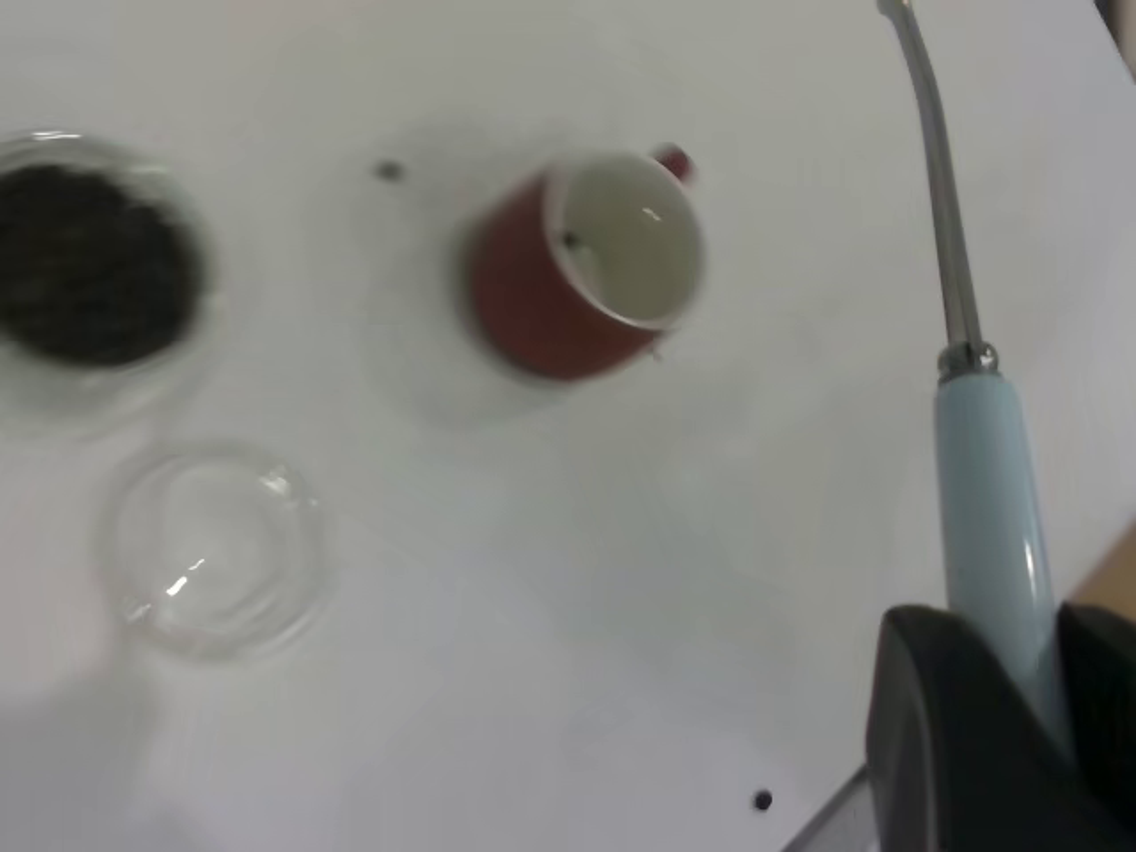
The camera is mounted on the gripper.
Told to pick the object farther right in the photo, which should the robot choose: the handle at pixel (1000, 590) or the red cup? The handle
If a sonar at the camera pinged, whose echo would come back last, the handle or the red cup? The red cup
If the red cup and the handle swapped places, on which side of the handle would the red cup then be in the image, right or left? Right
